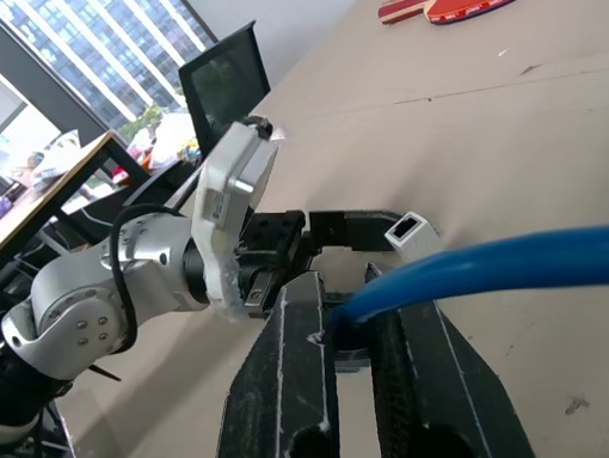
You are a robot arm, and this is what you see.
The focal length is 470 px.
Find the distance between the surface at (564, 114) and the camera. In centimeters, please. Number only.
26.8

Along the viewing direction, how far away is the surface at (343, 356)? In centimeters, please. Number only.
8.5

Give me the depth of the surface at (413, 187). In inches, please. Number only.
12.2

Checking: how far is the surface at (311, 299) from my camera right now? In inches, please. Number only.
3.2

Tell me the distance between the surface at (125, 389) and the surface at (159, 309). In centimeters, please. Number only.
10.0

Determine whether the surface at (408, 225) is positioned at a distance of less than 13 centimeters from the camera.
no

